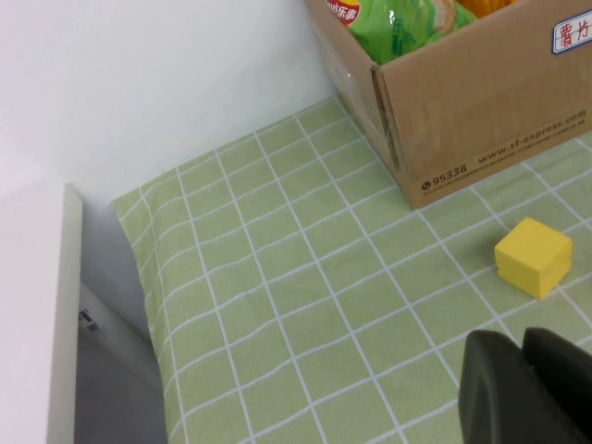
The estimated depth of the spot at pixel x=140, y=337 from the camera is 79 cm.
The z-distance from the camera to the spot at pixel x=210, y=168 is 62 cm.
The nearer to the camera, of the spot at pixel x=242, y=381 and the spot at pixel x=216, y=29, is the spot at pixel x=242, y=381.
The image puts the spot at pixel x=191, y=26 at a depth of 55 cm.
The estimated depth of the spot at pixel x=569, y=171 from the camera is 46 cm.
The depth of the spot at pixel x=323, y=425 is 39 cm.
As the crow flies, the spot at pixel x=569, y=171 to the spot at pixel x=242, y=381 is 32 cm.
